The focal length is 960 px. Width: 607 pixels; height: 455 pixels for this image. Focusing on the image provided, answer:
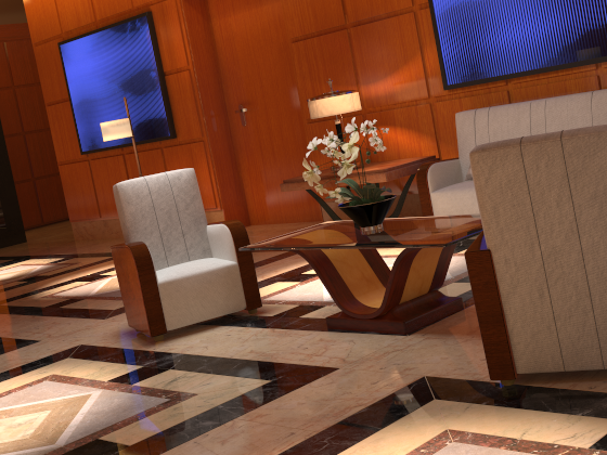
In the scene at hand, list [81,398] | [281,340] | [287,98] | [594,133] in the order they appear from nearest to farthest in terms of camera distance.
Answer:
1. [594,133]
2. [81,398]
3. [281,340]
4. [287,98]

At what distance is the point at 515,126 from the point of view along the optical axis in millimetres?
7405

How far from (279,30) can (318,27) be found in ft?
3.26

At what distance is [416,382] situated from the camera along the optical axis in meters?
4.05

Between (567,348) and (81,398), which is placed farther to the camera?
(81,398)

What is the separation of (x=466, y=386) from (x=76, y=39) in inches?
361

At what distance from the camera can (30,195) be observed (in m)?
16.5

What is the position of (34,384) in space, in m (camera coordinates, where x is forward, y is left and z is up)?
(5.33, 1.48, -0.86)

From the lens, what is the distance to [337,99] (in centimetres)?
807

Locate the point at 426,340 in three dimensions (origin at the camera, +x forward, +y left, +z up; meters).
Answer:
(4.67, -0.60, -0.55)

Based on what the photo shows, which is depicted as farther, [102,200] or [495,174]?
[102,200]

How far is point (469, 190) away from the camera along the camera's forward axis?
7323 millimetres

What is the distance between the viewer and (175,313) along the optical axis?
5789 mm

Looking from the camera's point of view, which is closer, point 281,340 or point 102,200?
point 281,340

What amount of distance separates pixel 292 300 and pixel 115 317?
139 cm

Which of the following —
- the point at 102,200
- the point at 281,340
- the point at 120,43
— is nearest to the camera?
the point at 281,340

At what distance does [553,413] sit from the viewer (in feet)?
11.2

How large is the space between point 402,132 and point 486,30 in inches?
51.4

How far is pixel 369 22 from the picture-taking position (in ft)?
28.2

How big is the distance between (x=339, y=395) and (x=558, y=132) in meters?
1.45

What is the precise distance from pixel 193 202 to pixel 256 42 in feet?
14.2

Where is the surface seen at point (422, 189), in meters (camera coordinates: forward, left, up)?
(7.62, -0.94, 0.31)

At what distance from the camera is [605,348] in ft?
11.7
